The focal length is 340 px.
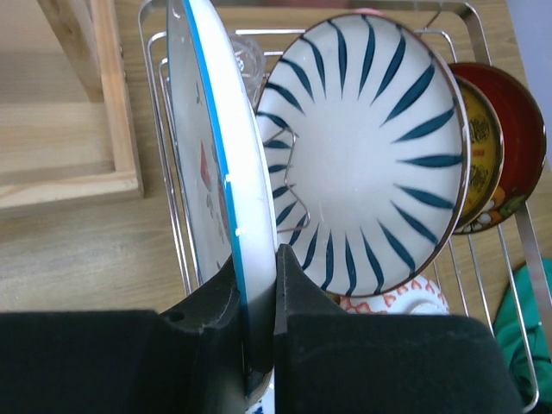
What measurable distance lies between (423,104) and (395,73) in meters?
0.029

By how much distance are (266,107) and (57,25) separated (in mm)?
164

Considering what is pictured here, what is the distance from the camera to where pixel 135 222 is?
311mm

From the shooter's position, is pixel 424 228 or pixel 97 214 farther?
pixel 97 214

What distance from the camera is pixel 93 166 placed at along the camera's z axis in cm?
30.2

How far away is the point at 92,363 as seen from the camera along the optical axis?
0.103ft

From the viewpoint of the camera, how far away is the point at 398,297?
0.300m

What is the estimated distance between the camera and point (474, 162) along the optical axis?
285 millimetres

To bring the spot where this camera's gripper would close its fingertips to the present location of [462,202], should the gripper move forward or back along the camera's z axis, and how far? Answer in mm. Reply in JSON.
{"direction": "forward", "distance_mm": 32}

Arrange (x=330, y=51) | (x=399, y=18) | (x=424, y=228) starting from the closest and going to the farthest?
(x=424, y=228), (x=330, y=51), (x=399, y=18)

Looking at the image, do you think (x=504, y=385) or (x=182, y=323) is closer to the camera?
(x=504, y=385)

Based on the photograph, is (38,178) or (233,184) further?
(38,178)

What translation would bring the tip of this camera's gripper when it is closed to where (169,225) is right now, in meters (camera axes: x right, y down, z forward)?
(-0.097, -0.004, 0.171)

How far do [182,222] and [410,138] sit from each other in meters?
0.207

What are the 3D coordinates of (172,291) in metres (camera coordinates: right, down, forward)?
(-0.099, 0.076, 0.313)

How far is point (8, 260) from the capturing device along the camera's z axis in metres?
0.278

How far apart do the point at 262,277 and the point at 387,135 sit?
158 mm

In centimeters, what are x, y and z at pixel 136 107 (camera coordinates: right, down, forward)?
(-13.6, -9.8, 32.4)

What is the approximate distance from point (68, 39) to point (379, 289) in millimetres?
263

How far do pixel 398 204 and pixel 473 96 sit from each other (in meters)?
0.130

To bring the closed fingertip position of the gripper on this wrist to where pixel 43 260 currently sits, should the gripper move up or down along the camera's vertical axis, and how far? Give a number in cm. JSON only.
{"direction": "down", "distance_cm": 2.5}

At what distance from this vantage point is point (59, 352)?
0.032 m

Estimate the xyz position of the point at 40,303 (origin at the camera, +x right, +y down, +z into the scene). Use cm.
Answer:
(-19.9, 7.9, 28.1)

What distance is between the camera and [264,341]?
99 millimetres

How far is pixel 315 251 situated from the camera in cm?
29.0

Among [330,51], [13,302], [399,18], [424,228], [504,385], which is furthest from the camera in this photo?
[399,18]

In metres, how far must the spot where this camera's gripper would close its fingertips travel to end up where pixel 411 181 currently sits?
0.114
